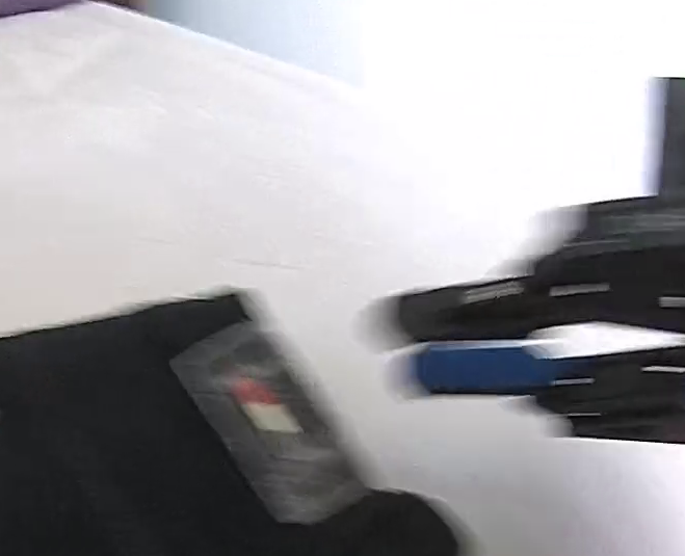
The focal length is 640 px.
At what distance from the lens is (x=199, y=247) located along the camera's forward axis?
37.6 centimetres

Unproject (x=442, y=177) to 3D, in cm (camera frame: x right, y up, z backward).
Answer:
(8.4, 8.5, -52.5)

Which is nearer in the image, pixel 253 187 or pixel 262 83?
pixel 253 187

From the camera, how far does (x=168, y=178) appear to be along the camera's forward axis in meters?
0.451

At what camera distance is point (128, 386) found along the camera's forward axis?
24.1 cm

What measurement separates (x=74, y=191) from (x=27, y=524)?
0.935 ft

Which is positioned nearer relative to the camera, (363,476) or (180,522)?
(180,522)

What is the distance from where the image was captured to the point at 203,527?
0.209 meters

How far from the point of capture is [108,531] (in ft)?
0.641

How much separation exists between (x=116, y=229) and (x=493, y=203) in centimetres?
29.0

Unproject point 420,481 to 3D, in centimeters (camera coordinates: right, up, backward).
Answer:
(3.5, -8.3, -25.8)

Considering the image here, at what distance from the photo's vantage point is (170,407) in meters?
0.242

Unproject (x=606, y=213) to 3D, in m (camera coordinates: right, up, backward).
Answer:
(0.086, 0.025, -0.196)

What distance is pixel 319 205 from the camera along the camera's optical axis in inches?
17.56

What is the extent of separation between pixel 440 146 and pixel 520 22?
0.904 m

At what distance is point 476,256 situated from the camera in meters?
0.429

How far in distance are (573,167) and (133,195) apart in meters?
1.124

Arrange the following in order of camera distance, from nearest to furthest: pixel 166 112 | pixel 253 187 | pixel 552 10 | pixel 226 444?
1. pixel 226 444
2. pixel 253 187
3. pixel 166 112
4. pixel 552 10

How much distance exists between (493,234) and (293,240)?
6.01 inches

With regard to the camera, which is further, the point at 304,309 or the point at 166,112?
the point at 166,112

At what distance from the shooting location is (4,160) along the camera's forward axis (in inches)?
17.78

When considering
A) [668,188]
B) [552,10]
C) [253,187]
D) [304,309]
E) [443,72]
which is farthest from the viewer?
[443,72]

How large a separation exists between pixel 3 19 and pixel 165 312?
3.253ft
